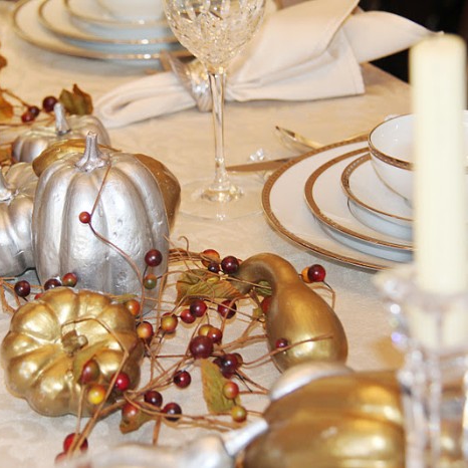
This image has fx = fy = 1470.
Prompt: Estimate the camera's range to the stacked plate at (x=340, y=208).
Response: 1153 millimetres

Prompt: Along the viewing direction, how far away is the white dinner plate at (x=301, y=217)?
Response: 1161 millimetres

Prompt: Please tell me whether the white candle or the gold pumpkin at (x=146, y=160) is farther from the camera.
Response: the gold pumpkin

